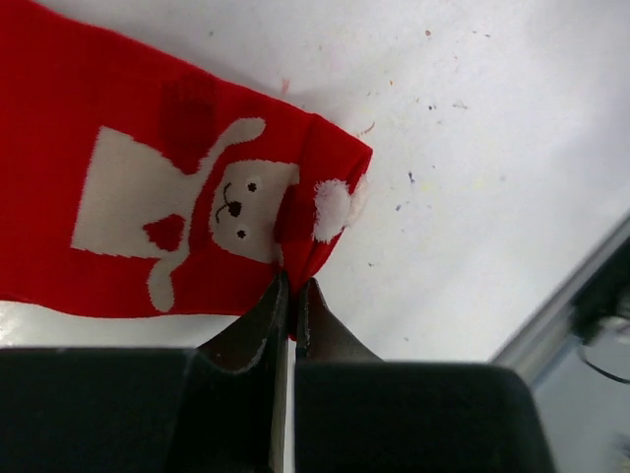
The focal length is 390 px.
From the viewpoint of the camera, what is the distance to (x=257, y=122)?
120mm

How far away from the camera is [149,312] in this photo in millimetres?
114

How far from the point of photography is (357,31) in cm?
14.9

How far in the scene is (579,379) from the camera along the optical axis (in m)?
0.429

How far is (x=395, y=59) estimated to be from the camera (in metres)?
0.162

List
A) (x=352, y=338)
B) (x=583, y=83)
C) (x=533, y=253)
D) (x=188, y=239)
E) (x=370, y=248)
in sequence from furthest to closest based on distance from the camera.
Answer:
(x=533, y=253) → (x=583, y=83) → (x=370, y=248) → (x=188, y=239) → (x=352, y=338)

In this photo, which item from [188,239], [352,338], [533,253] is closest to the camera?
[352,338]

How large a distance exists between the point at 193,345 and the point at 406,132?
0.132m

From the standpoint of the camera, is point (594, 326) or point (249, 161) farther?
point (594, 326)

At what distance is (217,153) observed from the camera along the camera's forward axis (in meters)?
0.113

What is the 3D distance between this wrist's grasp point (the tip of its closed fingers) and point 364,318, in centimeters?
6.9

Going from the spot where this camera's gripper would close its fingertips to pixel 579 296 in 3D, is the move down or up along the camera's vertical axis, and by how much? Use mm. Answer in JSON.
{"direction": "down", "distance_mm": 34}

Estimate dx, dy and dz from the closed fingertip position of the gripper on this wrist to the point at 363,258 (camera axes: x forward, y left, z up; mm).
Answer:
(41, -31, 8)

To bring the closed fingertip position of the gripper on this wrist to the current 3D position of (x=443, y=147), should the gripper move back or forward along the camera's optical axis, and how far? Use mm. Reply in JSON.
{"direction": "forward", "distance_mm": 46}

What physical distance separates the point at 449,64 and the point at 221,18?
0.359 feet

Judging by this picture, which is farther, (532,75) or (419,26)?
(532,75)

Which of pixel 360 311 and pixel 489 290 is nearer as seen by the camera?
pixel 360 311

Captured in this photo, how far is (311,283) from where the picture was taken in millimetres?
133

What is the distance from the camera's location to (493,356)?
0.299 meters

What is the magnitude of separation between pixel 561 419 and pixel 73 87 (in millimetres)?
548

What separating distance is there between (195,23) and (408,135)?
4.05 inches

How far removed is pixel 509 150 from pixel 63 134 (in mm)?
222

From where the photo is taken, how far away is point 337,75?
15.0 centimetres

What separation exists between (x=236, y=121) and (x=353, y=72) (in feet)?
0.210

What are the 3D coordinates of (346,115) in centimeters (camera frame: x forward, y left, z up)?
(15.9, -1.4, 5.1)

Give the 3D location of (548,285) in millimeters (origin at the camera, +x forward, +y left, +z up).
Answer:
(311, -191, -38)

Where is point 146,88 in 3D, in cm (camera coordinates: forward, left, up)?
(9.5, 4.2, 3.8)
